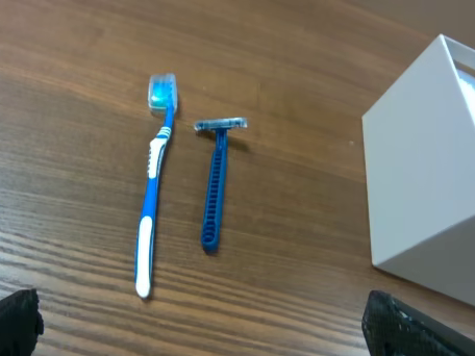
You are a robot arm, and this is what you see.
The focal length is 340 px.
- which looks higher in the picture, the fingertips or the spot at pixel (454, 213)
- the spot at pixel (454, 213)
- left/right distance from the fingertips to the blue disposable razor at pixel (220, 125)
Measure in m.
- 0.013 m right
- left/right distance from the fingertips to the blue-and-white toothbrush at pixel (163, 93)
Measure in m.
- 0.034 m left
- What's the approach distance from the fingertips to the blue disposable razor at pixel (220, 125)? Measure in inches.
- approx. 7.9 in
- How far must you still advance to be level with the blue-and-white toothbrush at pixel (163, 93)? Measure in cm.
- approx. 21.7 cm
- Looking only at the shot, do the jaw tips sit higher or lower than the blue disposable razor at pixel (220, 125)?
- lower
